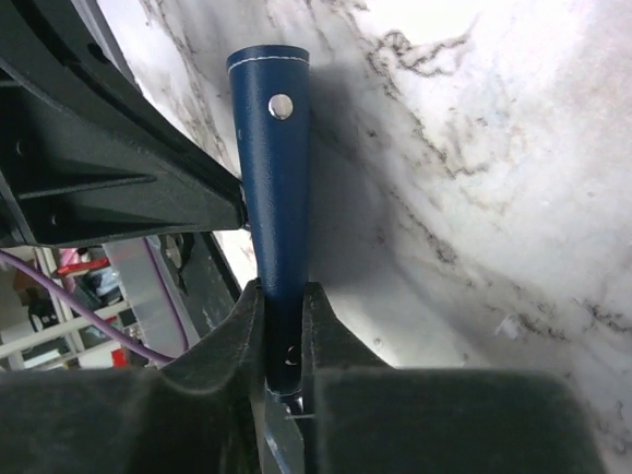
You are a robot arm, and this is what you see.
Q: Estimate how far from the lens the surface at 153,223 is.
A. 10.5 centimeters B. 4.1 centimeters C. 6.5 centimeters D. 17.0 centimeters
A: D. 17.0 centimeters
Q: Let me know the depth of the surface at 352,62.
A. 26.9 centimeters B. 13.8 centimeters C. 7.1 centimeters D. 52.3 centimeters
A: B. 13.8 centimeters
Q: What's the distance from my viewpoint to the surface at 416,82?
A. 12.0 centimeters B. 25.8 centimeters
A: A. 12.0 centimeters
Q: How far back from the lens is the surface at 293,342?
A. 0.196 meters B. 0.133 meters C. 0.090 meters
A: B. 0.133 meters
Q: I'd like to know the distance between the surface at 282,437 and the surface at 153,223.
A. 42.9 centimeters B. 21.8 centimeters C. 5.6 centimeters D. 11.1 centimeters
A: B. 21.8 centimeters
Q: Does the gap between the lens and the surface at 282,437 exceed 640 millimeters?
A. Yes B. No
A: B. No
